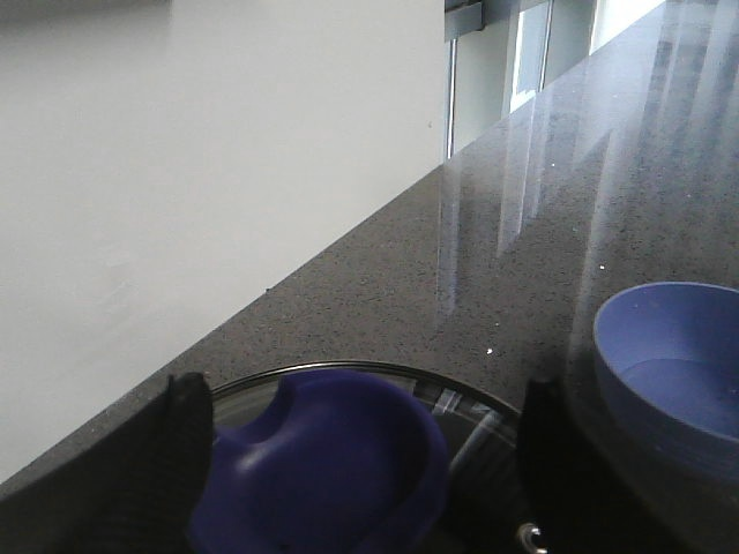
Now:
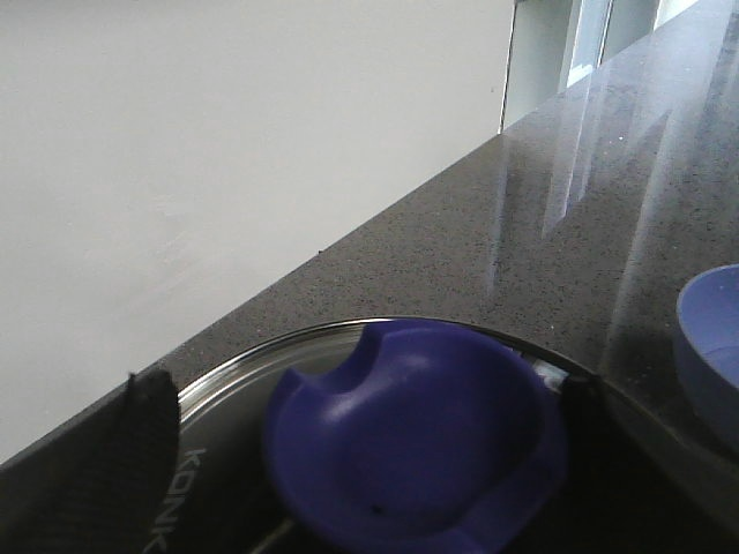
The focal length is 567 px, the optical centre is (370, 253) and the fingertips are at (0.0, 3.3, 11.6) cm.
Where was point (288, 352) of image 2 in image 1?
[225, 402]
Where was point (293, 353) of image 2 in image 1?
[230, 403]
